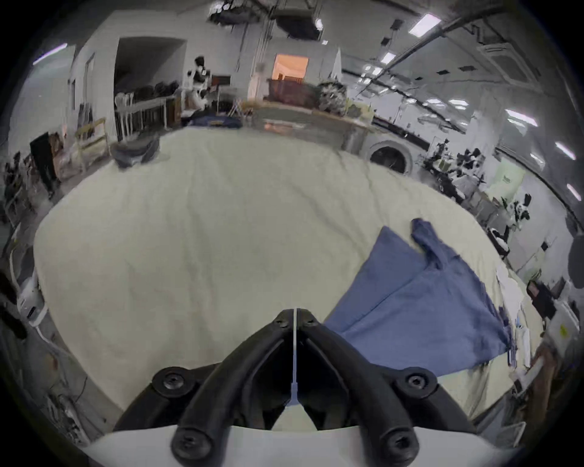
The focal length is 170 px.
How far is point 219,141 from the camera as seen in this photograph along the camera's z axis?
56.6cm

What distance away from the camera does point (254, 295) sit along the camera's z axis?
219 mm

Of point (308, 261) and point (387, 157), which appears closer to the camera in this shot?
point (308, 261)

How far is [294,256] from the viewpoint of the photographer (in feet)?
0.91

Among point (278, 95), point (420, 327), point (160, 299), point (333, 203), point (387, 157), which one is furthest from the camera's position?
point (387, 157)

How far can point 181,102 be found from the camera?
2.96m

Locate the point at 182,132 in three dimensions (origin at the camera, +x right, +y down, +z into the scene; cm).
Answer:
(-51.0, -47.6, 61.3)

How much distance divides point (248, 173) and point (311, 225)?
0.746 feet

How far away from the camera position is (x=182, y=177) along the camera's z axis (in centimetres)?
36.0

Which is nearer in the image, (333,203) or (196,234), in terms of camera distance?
(196,234)

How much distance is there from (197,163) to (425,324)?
2.167 ft

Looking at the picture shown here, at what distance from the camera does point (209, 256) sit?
0.24m

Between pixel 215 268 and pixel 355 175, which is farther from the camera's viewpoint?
pixel 355 175

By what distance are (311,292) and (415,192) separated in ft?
2.42

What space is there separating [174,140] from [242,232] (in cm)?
59.7

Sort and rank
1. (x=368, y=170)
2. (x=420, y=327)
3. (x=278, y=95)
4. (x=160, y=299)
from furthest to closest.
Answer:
(x=278, y=95) → (x=368, y=170) → (x=420, y=327) → (x=160, y=299)

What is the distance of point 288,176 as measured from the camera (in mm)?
464

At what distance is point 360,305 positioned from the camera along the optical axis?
0.24 meters

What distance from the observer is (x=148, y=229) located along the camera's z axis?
0.785ft

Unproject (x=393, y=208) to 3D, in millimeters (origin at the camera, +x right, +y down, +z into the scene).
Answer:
(320, -82, 484)

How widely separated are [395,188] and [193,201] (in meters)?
0.71

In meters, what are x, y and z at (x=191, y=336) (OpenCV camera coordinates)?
(-0.121, 0.122, 0.161)

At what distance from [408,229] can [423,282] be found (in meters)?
0.17
